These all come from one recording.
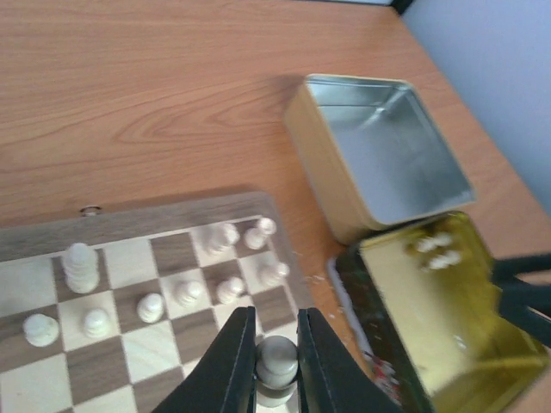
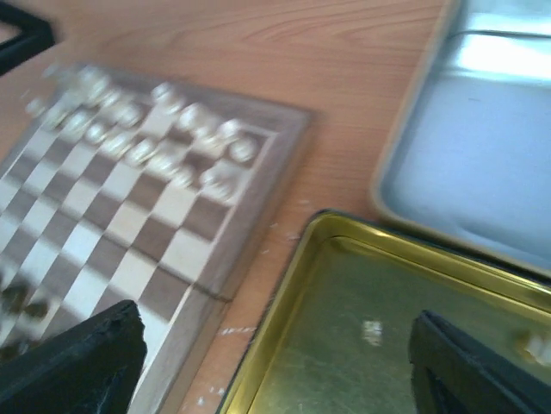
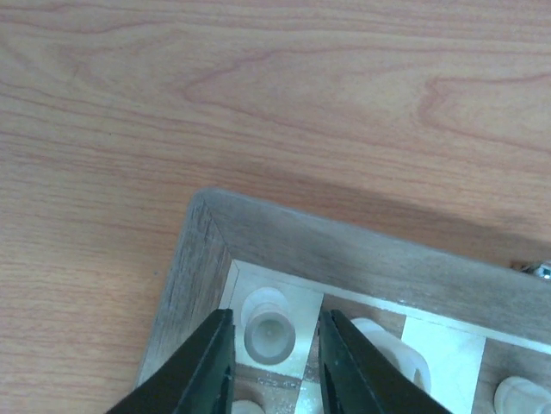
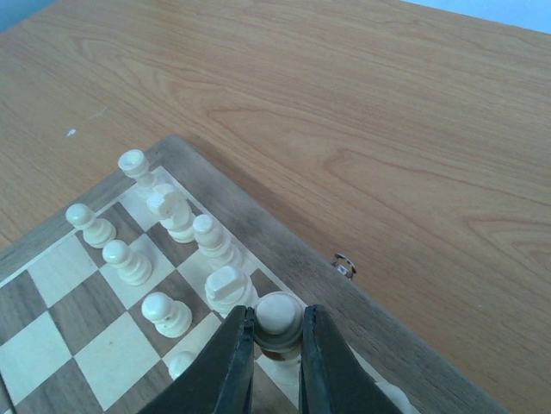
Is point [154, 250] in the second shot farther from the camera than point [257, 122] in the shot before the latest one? yes
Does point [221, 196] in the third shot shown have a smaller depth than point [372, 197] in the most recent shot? yes
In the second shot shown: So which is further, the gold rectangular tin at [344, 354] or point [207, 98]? point [207, 98]
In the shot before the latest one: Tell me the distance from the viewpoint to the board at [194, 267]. 115 mm
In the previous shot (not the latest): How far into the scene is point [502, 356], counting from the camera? 119 mm
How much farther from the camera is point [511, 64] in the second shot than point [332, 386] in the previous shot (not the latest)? 155 mm
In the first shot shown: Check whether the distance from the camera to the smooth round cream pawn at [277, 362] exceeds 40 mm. yes
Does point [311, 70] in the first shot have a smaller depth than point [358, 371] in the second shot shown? no
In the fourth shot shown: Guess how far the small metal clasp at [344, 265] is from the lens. 174 mm
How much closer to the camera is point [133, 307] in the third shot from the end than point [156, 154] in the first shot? 218 mm
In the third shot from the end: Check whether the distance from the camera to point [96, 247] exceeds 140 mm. yes
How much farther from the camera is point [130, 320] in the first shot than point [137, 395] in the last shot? 74 mm
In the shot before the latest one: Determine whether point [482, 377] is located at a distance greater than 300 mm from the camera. no
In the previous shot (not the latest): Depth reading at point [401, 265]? 120 mm
